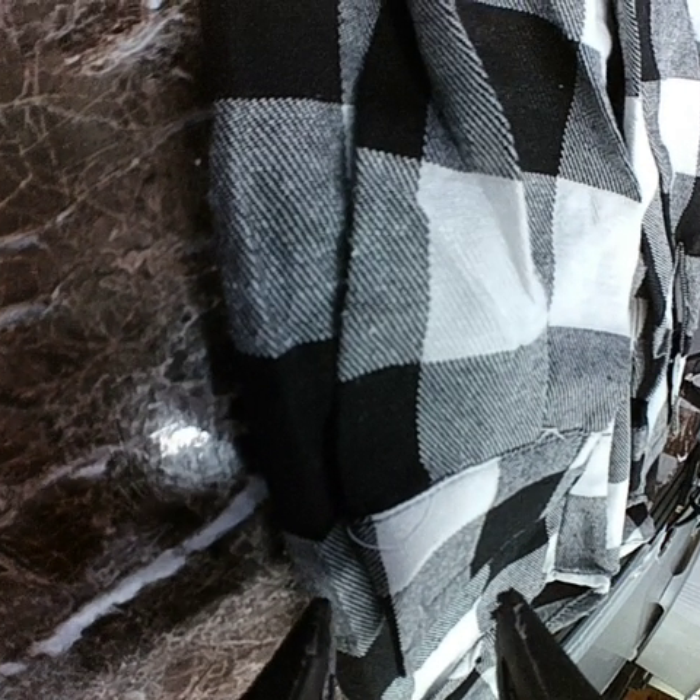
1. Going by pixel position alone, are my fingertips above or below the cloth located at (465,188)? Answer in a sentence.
In the frame, the fingertips are below the cloth located at (465,188).
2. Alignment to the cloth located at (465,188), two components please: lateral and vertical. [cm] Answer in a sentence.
1 cm to the right and 8 cm up should do it.
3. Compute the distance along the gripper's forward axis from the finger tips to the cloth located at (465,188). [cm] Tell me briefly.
Around 3 cm forward.
